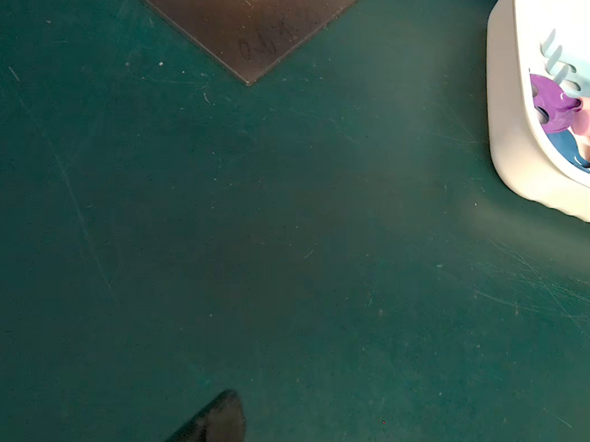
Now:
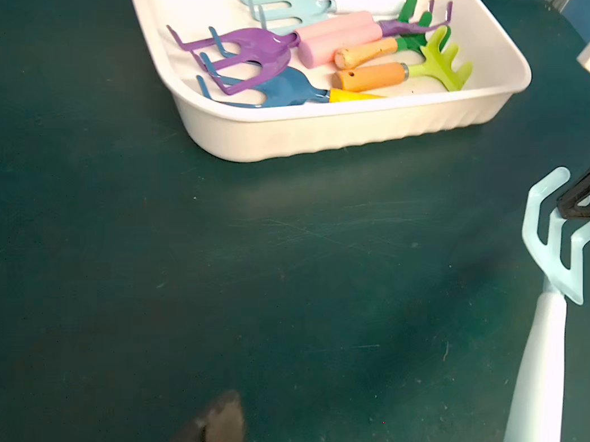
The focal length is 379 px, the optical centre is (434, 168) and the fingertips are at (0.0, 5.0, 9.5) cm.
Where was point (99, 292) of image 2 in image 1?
[403, 245]
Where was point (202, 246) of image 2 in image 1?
[470, 249]
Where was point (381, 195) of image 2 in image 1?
out of view
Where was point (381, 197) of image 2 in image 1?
out of view
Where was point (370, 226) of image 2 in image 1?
[589, 306]
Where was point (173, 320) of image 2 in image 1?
[440, 300]
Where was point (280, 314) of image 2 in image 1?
[509, 345]
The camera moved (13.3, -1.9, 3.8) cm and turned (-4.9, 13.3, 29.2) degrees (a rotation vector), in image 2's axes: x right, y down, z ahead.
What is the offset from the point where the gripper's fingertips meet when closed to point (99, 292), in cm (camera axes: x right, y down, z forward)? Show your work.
Match in image 1: (403, 245)
Lens distortion: small
With the camera's turn undone = (403, 245) rotated by (4.9, -13.3, -29.2) degrees = (351, 243)
Parallax in x = 351 - 99 = 252 px
Pixels from centre = 351 - 434 = -83 px
Depth = (focal length * move right - pixels from centre * move ahead) / parallax = (379 * 13.3 - (-83) * 3.8) / 252 = (5040.7 - (-315.4)) / 252 = 5356.1 / 252 = 21.3 cm
Right of the camera ≈ -18.9 cm
Down from the camera ≈ 6.4 cm
From the fingertips = (right, down, depth) - fingertips = (-18.9, 6.4, 21.3) - (0.0, 5.0, 9.5) = (-18.9, 1.4, 11.8) cm
Between the fingers? no
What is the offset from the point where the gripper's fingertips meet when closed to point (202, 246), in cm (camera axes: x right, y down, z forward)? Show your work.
Match in image 1: (470, 249)
Lens distortion: small
With the camera's turn undone = (470, 249) rotated by (4.9, -13.3, -29.2) degrees = (412, 211)
Parallax in x = 412 - 202 = 210 px
Pixels from centre = 412 - 434 = -22 px
Depth = (focal length * move right - pixels from centre * move ahead) / parallax = (379 * 13.3 - (-22) * 3.8) / 210 = (5040.7 - (-83.6)) / 210 = 5124.3 / 210 = 24.4 cm
Right of the camera ≈ -14.9 cm
Down from the camera ≈ 4.7 cm
From the fingertips = (right, down, depth) - fingertips = (-14.9, 4.7, 24.4) - (0.0, 5.0, 9.5) = (-14.9, -0.3, 14.9) cm
Between the fingers? no
